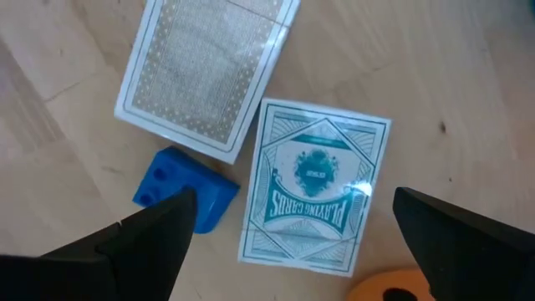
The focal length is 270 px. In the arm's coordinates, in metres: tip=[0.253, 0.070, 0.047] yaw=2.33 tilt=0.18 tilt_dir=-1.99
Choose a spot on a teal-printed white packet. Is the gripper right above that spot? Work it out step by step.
Teal-printed white packet: at (313, 196)
Spot straight below the gripper: (293, 176)
Offset right in the picture ~ 0.011 m
Offset up in the picture ~ -0.012 m
Picture right, in the arm's axes = (cos(yaw), sin(yaw)) = (cos(2.33), sin(2.33)) = (-0.688, 0.725)
Picture up, in the arm's axes = (-sin(yaw), cos(yaw)) = (-0.725, -0.688)
Move = offset right * picture right + offset up * picture up = 0.011 * (-0.688, 0.725) + (-0.012) * (-0.725, -0.688) = (0.001, 0.016) m
New position = tip + move = (0.253, 0.070) + (0.001, 0.016) = (0.254, 0.086) m
Length of the move = sqrt(0.001**2 + 0.016**2) = 0.016 m
Lined up (within 0.02 m)? 0.016 < 0.02, so yes
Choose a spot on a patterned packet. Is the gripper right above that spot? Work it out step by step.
Patterned packet: at (205, 71)
Spot straight below the gripper: (293, 176)
Offset right in the picture ~ -0.043 m
Offset up in the picture ~ 0.052 m
Picture right, in the arm's axes = (cos(yaw), sin(yaw)) = (cos(2.33), sin(2.33)) = (-0.688, 0.725)
Picture up, in the arm's axes = (-sin(yaw), cos(yaw)) = (-0.725, -0.688)
Move = offset right * picture right + offset up * picture up = -0.043 * (-0.688, 0.725) + 0.052 * (-0.725, -0.688) = (-0.008, -0.067) m
New position = tip + move = (0.253, 0.070) + (-0.008, -0.067) = (0.245, 0.003) m
Length of the move = sqrt((-0.008)**2 + (-0.067)**2) = 0.067 m
Lined up (within 0.02 m)? 0.067 >= 0.02, so no
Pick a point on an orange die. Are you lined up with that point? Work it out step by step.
Orange die: at (393, 288)
Spot straight below the gripper: (293, 176)
Offset right in the picture ~ 0.058 m
Offset up in the picture ~ -0.066 m
Picture right, in the arm's axes = (cos(yaw), sin(yaw)) = (cos(2.33), sin(2.33)) = (-0.688, 0.725)
Picture up, in the arm's axes = (-sin(yaw), cos(yaw)) = (-0.725, -0.688)
Move = offset right * picture right + offset up * picture up = 0.058 * (-0.688, 0.725) + (-0.066) * (-0.725, -0.688) = (0.008, 0.087) m
New position = tip + move = (0.253, 0.070) + (0.008, 0.087) = (0.261, 0.157) m
Length of the move = sqrt(0.008**2 + 0.087**2) = 0.087 m
Lined up (within 0.02 m)? 0.087 >= 0.02, so no
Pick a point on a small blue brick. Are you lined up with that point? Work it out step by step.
Small blue brick: at (213, 196)
Spot straight below the gripper: (293, 176)
Offset right in the picture ~ -0.042 m
Offset up in the picture ~ -0.012 m
Picture right, in the arm's axes = (cos(yaw), sin(yaw)) = (cos(2.33), sin(2.33)) = (-0.688, 0.725)
Picture up, in the arm's axes = (-sin(yaw), cos(yaw)) = (-0.725, -0.688)
Move = offset right * picture right + offset up * picture up = -0.042 * (-0.688, 0.725) + (-0.012) * (-0.725, -0.688) = (0.038, -0.022) m
New position = tip + move = (0.253, 0.070) + (0.038, -0.022) = (0.291, 0.048) m
Length of the move = sqrt(0.038**2 + (-0.022)**2) = 0.044 m
Lined up (within 0.02 m)? 0.044 >= 0.02, so no
